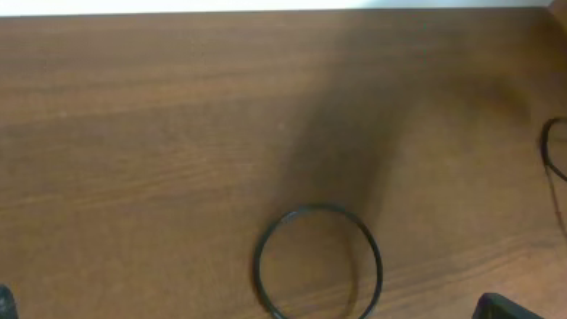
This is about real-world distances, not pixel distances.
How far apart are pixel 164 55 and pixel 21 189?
0.748 ft

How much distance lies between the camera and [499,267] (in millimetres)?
545

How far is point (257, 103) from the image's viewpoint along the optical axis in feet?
1.824

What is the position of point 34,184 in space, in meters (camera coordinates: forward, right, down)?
(0.409, -0.224, 0.023)

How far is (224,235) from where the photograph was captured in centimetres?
44.8

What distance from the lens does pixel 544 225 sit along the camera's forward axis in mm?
609

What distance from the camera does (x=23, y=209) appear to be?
0.393m

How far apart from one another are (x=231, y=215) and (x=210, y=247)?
4.0 centimetres

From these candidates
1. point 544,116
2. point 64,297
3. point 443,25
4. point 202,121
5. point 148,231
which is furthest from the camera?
point 443,25

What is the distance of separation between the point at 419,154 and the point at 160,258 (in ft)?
1.153

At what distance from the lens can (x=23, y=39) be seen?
1.610 feet

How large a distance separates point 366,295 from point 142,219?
0.742 feet

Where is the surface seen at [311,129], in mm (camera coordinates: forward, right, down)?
(563, 32, -35)

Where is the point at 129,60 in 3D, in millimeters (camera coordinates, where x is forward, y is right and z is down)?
(526, -176, -114)

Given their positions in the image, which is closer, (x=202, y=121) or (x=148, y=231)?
(x=148, y=231)

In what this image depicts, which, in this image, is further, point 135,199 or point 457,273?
point 457,273

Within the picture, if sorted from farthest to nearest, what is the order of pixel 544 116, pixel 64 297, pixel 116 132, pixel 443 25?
pixel 443 25 > pixel 544 116 > pixel 116 132 > pixel 64 297

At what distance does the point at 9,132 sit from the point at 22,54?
103 millimetres

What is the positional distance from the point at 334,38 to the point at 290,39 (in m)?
0.073

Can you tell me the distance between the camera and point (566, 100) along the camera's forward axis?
797mm

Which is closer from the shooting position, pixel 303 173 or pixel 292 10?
pixel 303 173

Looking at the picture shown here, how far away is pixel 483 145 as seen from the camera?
0.657 m

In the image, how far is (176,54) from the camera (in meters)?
0.556
